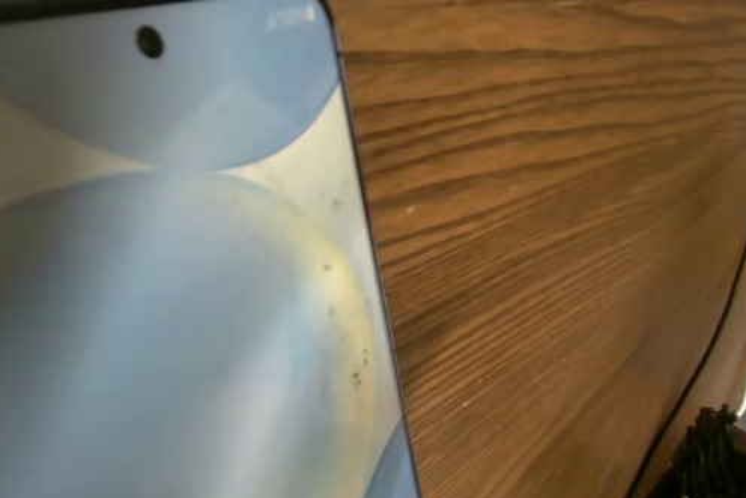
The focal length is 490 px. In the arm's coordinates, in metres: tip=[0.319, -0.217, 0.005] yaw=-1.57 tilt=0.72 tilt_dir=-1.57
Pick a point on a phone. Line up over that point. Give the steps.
Phone: pixel (137, 301)
Going straight down, the gripper lands at: (350, 385)
Gap right in the image ≈ -0.037 m
Gap up in the image ≈ 0.037 m
Image right, in the arm's axes = (cos(yaw), sin(yaw)) = (cos(-1.57), sin(-1.57)) = (0.001, -1.000)
Image up, in the arm's axes = (-sin(yaw), cos(yaw)) = (1.000, 0.001)
Move = gap right · image right + gap up · image up = -0.037 · (0.001, -1.000) + 0.037 · (1.000, 0.001) = (0.037, 0.037) m
Goal = tip + move = (0.319, -0.217) + (0.037, 0.037) = (0.356, -0.180) m
Length of the move = √(0.037² + 0.037²) = 0.052 m
Lined up before the move (within 0.02 m)? 0.052 ≥ 0.02, so no
